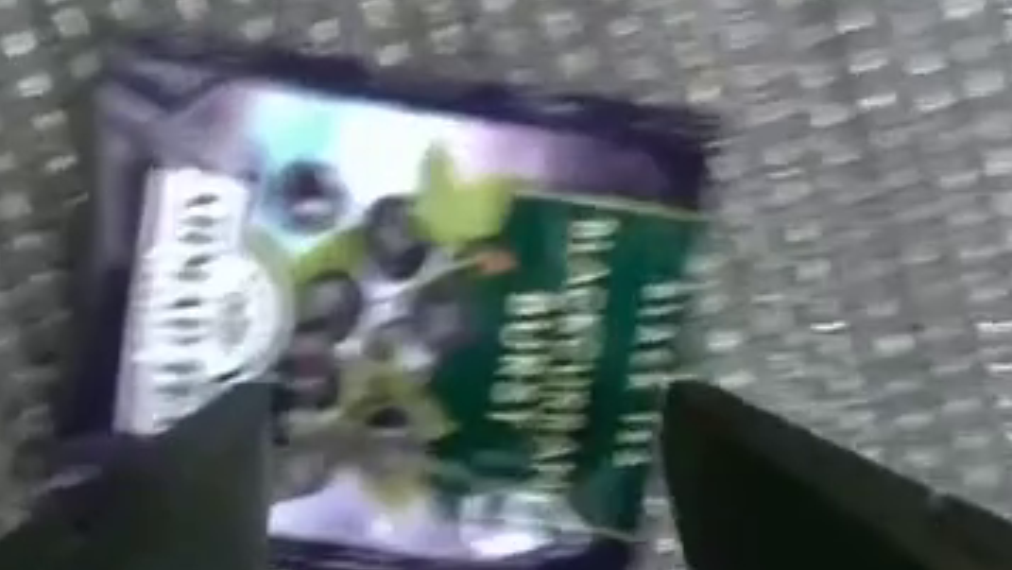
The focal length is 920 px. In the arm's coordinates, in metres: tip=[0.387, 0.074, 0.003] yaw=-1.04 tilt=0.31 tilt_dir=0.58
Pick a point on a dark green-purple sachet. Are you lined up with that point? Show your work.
Dark green-purple sachet: at (409, 327)
Going straight down, the gripper lands at: (479, 397)
Gap right in the image ≈ -0.008 m
Gap up in the image ≈ 0.010 m
Image right, in the arm's axes = (cos(yaw), sin(yaw)) = (cos(-1.04), sin(-1.04)) = (0.506, -0.862)
Image up, in the arm's axes = (-sin(yaw), cos(yaw)) = (0.862, 0.506)
Move = gap right × image right + gap up × image up = -0.008 × (0.506, -0.862) + 0.010 × (0.862, 0.506) = (0.005, 0.012) m
New position = tip + move = (0.387, 0.074) + (0.005, 0.012) = (0.392, 0.086) m
Length of the move = √(0.005² + 0.012²) = 0.013 m
Lined up (within 0.02 m)? 0.013 < 0.02, so yes
